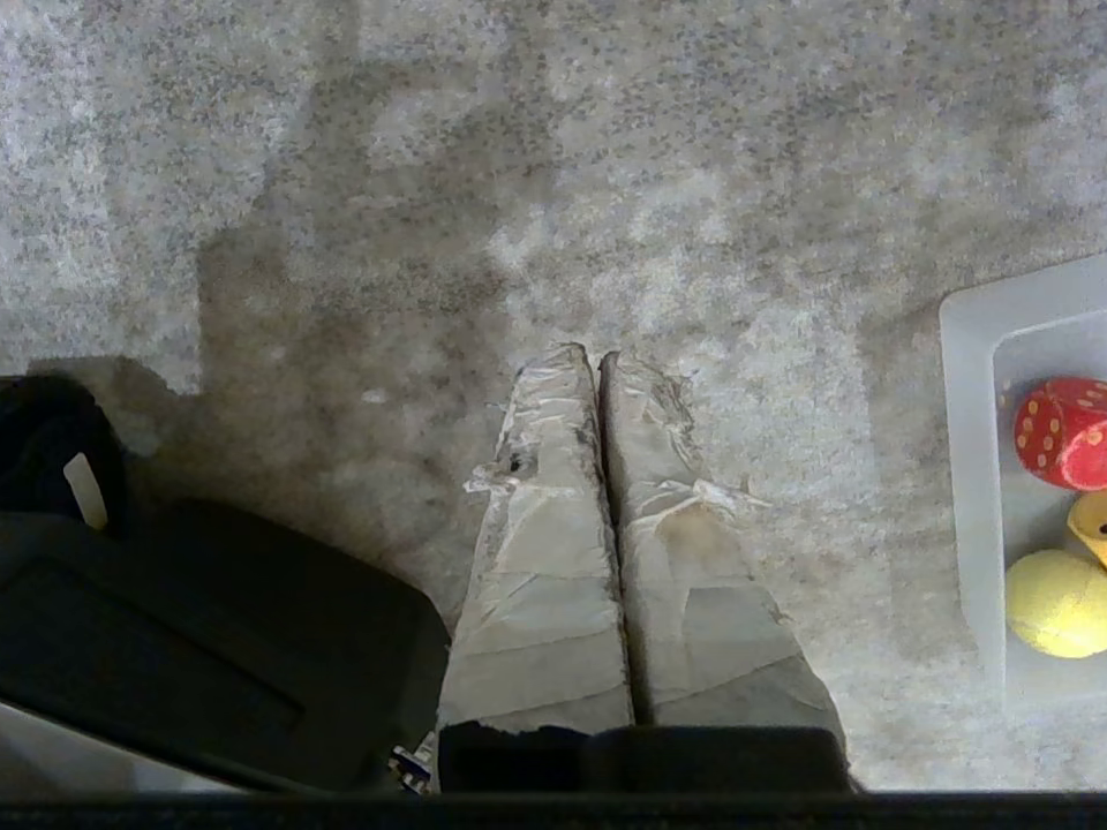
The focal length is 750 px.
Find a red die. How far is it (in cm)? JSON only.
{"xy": [1083, 431], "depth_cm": 40.4}
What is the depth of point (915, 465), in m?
0.461
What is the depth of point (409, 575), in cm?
52.4
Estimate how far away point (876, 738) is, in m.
0.579
